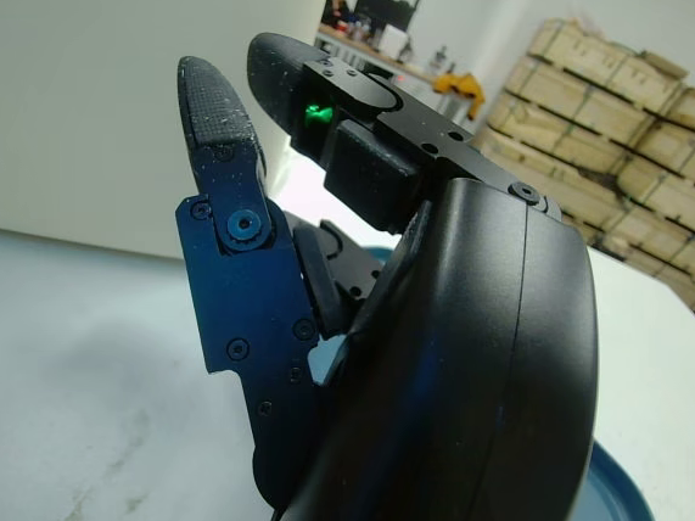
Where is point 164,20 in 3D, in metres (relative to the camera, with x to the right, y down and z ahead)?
(-0.074, -0.098, 0.146)

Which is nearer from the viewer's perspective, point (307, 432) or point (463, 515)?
point (463, 515)

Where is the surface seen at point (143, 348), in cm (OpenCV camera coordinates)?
(-9.7, 4.2, 16.9)

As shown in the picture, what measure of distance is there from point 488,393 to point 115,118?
0.188 meters

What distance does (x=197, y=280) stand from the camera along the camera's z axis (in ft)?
0.235

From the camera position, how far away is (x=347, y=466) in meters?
0.054

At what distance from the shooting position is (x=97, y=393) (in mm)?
147

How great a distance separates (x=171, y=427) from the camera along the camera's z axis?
148mm

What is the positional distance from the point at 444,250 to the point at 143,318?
171 mm

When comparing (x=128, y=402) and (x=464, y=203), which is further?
(x=128, y=402)

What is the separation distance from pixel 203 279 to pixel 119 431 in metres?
0.111

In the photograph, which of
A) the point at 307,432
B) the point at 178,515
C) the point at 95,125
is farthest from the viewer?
the point at 95,125

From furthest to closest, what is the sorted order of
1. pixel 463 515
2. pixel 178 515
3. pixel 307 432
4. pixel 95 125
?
pixel 95 125, pixel 178 515, pixel 307 432, pixel 463 515

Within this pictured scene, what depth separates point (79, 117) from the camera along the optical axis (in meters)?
0.160

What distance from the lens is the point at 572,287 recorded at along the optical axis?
0.216 ft

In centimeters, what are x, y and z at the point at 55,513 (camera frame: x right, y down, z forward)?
(-9.6, 8.3, 11.4)

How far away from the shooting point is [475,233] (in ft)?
0.220

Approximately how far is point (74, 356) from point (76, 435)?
37 millimetres

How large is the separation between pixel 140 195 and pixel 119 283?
49 millimetres

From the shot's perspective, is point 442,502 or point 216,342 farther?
point 216,342

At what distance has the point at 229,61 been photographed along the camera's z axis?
16.0cm

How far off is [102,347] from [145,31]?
13.8 cm

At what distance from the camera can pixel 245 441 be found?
0.155 meters
